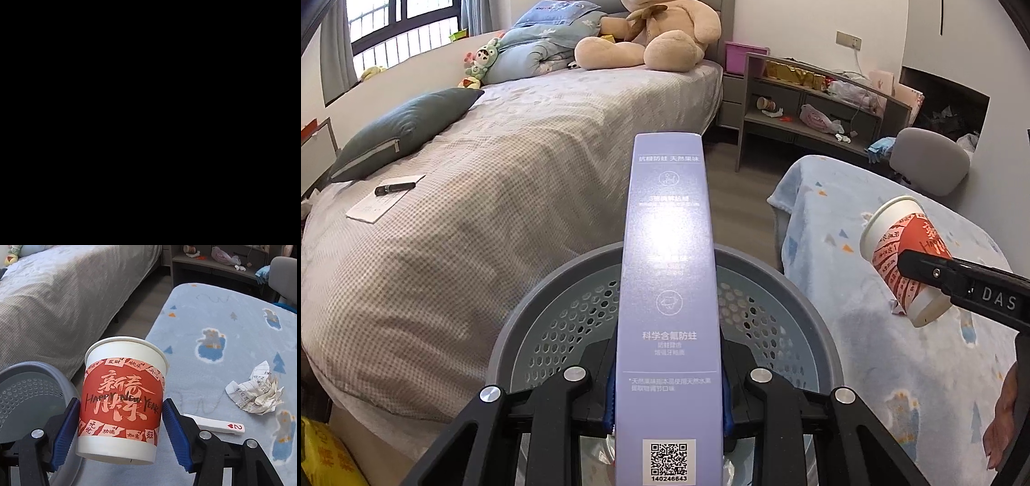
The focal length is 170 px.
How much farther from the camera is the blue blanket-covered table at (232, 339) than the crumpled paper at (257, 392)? about 10.1 cm
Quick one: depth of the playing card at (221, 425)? about 18.9 cm
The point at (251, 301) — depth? about 38.6 cm
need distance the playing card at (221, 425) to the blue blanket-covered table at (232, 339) about 17.7 cm
